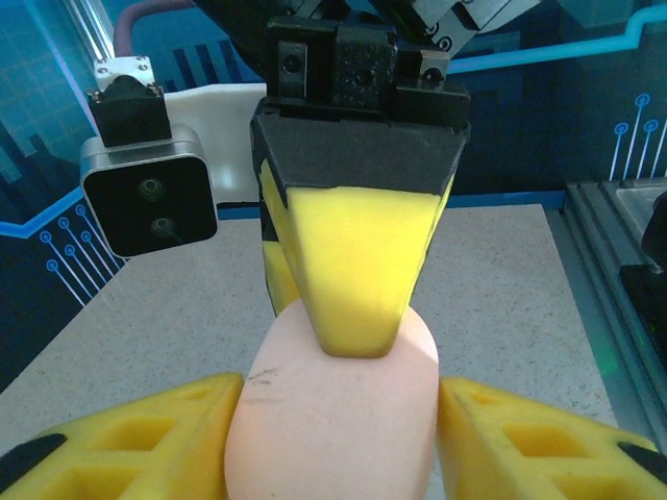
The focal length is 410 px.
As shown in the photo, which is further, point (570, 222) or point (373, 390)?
point (570, 222)

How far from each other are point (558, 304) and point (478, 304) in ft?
0.28

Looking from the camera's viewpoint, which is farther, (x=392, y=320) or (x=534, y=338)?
(x=534, y=338)

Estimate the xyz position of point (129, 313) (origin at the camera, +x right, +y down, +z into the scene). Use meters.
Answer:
(-0.306, 0.096, 0.607)

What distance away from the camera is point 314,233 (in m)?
0.09

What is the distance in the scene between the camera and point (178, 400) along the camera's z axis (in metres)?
0.07

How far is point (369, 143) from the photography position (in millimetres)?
103

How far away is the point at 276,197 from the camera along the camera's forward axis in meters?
0.10

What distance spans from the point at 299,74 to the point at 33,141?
2.038 feet

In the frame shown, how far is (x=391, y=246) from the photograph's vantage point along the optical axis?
0.09 meters

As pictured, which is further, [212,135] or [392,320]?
[212,135]

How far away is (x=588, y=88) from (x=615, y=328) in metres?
0.34

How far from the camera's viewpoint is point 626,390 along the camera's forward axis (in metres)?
0.38

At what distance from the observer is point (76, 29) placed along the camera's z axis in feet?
2.09

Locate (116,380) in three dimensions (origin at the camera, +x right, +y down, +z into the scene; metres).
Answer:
(-0.270, 0.163, 0.500)

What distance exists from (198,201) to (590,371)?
0.40 meters

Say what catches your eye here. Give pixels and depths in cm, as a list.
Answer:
- case [334, 416]: 7.0 cm

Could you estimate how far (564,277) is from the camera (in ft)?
1.61
